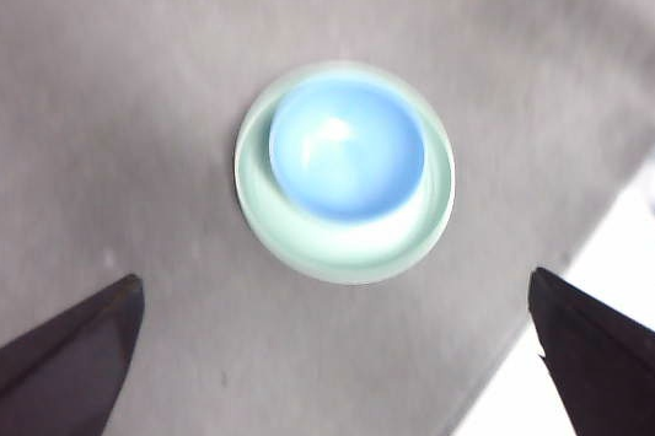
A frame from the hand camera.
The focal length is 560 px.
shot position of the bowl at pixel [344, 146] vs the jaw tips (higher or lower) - higher
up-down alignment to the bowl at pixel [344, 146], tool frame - 11 cm down
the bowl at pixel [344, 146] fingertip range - 41 cm
